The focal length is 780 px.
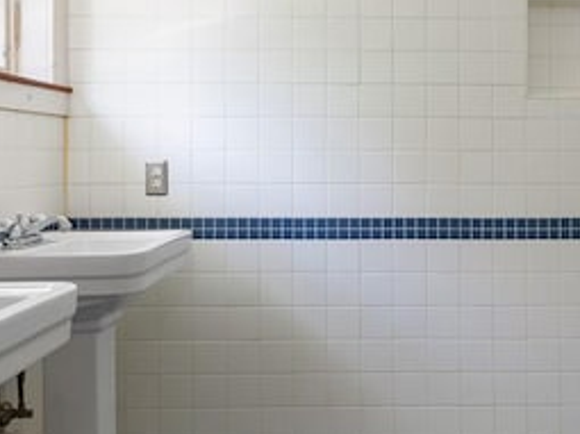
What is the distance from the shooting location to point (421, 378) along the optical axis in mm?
2778

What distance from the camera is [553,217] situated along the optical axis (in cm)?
275

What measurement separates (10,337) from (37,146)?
1463 mm

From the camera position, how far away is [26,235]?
2211 millimetres

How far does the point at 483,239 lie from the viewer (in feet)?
9.04

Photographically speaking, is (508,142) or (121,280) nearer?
(121,280)

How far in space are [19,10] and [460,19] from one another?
153 centimetres

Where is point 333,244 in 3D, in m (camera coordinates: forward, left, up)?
(2.77, -0.15, -0.10)

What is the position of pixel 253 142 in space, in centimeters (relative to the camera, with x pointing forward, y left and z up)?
(275, 13, 27)

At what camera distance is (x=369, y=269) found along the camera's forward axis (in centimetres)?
277

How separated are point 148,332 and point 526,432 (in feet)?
4.55

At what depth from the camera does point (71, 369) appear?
2089 mm

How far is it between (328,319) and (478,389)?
59cm

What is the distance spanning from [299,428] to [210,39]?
4.65 feet

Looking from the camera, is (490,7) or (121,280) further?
(490,7)

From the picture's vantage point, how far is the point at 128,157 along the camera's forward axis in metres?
2.77

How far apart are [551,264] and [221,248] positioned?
3.84 feet

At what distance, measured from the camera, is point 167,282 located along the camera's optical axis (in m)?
2.78

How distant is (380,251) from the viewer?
9.06 feet

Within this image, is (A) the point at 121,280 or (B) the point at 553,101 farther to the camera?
(B) the point at 553,101

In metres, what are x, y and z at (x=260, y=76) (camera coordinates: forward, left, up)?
(2.74, 0.10, 0.50)
